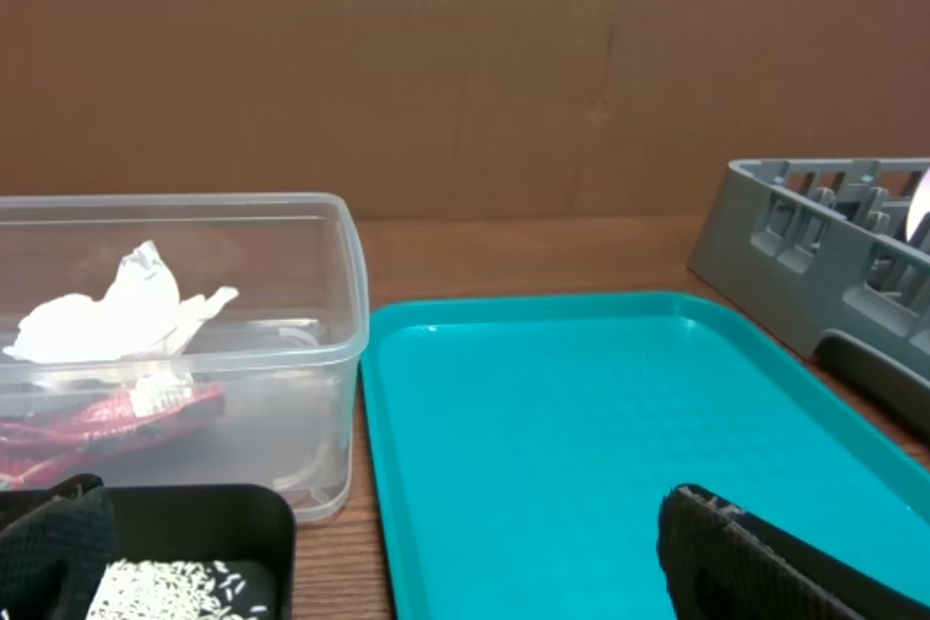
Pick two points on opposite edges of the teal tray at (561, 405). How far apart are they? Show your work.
Physical size ~ 30.5 cm
Opposite edges: (375, 462), (900, 450)
Apparent size = sqrt((900 - 375)**2 + (462 - 450)**2) = 525 px
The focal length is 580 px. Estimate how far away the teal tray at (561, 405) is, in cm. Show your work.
Depth = focal length * physical size / apparent size = 580 * 30.5 / 525 = 33.7 cm
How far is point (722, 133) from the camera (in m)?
0.623
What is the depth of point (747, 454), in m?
0.342
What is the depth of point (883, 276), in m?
0.389
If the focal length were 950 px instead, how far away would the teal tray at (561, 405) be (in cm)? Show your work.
Depth = focal length * physical size / apparent size = 950 * 30.5 / 525 = 55.2 cm
